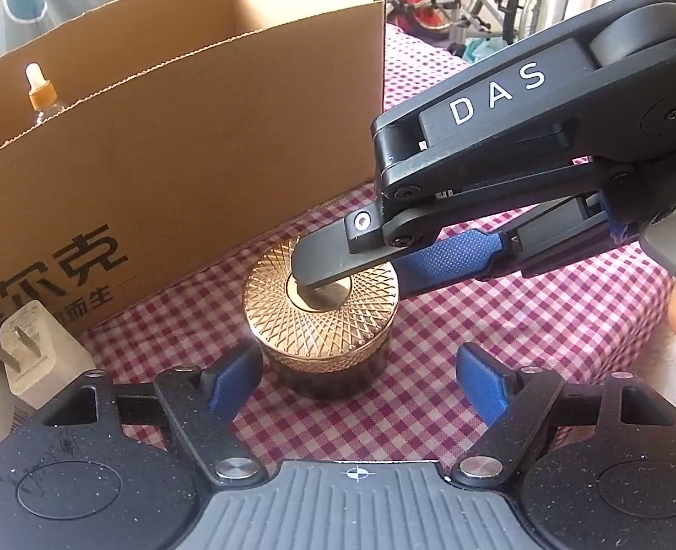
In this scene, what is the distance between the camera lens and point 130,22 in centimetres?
26.0

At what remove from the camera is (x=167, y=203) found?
17.4cm

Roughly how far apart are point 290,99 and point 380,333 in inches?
4.28

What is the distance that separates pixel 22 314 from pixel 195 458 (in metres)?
0.137

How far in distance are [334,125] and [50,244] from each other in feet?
0.483

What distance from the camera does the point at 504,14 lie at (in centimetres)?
100.3

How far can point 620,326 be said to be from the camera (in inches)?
7.29

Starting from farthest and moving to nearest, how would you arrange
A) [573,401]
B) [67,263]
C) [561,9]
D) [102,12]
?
1. [561,9]
2. [102,12]
3. [67,263]
4. [573,401]

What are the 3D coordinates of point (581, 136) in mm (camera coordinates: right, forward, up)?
(56, 80, 31)

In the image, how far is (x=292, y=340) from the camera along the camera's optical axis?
14.8cm

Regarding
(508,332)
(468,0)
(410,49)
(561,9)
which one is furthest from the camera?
(468,0)

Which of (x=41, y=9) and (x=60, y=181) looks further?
(x=41, y=9)

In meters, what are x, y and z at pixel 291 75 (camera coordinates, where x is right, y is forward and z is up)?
(-0.021, 0.165, 0.086)

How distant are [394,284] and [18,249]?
0.521 ft

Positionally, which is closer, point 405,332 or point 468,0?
point 405,332

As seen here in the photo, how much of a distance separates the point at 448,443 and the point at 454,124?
0.434ft

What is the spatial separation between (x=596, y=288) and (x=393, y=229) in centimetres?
15.9

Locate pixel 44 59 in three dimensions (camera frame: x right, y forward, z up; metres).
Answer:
(-0.238, 0.236, 0.165)

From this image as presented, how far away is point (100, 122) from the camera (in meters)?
0.128

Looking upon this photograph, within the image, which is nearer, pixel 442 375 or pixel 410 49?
pixel 442 375

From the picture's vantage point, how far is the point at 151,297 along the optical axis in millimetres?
209

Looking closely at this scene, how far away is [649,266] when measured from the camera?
8.02 inches

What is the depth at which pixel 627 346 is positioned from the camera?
18.8 centimetres
